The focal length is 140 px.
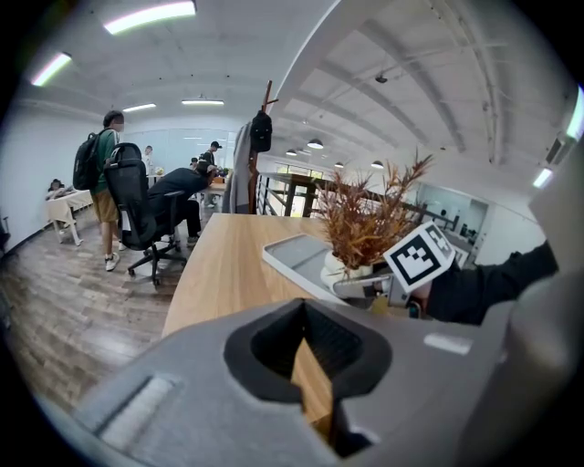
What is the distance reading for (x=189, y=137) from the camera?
3346 mm

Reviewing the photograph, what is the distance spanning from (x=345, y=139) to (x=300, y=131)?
2.035 m

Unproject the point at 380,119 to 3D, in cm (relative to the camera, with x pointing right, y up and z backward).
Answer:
(273.5, 372.6, -339.0)

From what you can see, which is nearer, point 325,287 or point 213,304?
point 213,304

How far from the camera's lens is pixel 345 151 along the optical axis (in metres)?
6.030

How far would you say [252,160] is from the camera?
92.0 centimetres

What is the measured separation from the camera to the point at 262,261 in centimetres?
37.2

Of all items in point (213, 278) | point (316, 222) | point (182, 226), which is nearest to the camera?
point (213, 278)

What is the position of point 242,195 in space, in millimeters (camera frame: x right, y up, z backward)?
(-408, 265, -964)

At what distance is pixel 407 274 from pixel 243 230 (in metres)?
0.544

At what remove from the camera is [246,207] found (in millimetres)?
1006

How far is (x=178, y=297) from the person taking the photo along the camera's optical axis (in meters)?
0.198

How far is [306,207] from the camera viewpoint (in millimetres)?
1028

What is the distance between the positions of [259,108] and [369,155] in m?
5.166

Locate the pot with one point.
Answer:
[349, 269]

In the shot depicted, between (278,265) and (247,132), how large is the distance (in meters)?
0.979

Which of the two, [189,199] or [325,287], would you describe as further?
[189,199]

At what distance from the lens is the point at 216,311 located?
0.662ft
